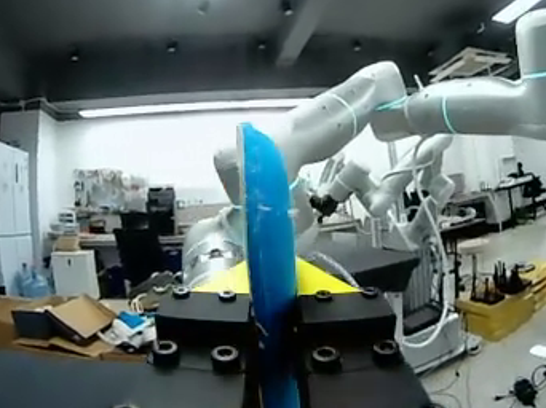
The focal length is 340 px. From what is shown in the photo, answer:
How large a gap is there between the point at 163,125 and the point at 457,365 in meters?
4.547

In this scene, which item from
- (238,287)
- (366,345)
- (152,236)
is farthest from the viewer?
(152,236)

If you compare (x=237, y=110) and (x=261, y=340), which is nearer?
(x=261, y=340)

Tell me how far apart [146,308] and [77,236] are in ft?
10.836

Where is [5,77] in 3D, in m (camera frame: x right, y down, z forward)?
(-3.662, -1.487, 3.268)

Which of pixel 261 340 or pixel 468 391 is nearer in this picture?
pixel 261 340

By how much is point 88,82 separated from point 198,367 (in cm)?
504.8

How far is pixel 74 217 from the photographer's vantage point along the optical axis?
426.8 centimetres

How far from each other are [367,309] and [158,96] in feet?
15.355

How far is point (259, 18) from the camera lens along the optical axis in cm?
369.1

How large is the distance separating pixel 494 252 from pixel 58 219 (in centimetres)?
600.0

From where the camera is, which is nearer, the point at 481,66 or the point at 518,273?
the point at 518,273

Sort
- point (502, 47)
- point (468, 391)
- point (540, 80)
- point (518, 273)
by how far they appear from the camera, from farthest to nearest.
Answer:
point (502, 47) → point (518, 273) → point (468, 391) → point (540, 80)

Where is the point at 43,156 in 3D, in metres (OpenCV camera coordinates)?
(-3.241, -0.505, 3.957)

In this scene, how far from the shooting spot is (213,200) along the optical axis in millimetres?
4672

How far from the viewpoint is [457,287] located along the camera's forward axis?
211.6 centimetres

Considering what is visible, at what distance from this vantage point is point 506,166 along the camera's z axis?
521.8 centimetres

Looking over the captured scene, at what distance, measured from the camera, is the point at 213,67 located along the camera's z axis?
170.91 inches

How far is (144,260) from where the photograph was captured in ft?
10.774

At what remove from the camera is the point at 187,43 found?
4.118 m

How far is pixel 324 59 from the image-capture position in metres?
4.604

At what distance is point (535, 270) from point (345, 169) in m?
1.892

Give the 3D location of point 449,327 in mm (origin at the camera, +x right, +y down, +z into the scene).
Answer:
(912, 701, 1539)
